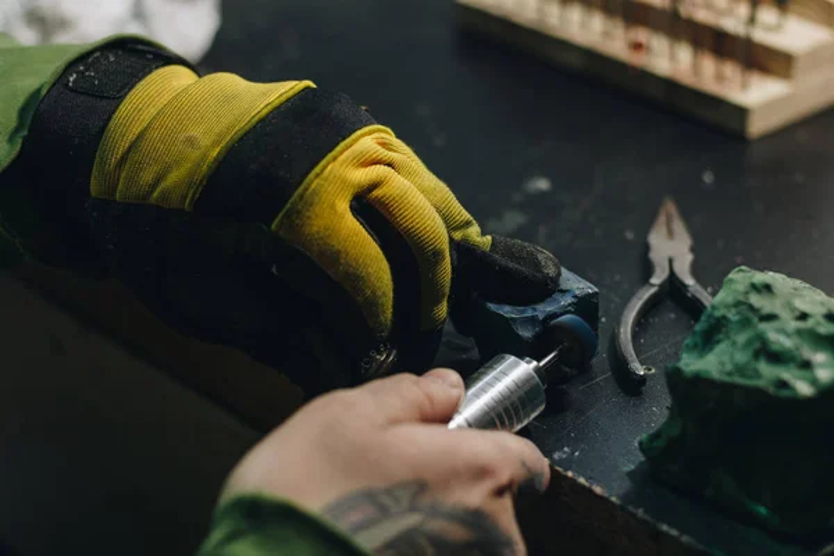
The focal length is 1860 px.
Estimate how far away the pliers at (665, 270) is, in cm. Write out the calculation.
Edge pixels: (679, 212), (624, 375)
Physical size parallel to the image plane ≈ 7.9 cm
Apparent size = √((679 - 624)² + (375 - 212)²) = 172 px
Distance = focal length × physical size / apparent size = 1860 × 7.9 / 172 = 85.4 cm
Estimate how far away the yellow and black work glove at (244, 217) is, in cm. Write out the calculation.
Edge pixels: (7, 46), (521, 304)
Physical size parallel to the image plane ≈ 22.7 cm
Apparent size = √((521 - 7)² + (304 - 46)²) = 575 px
Distance = focal length × physical size / apparent size = 1860 × 22.7 / 575 = 73.4 cm
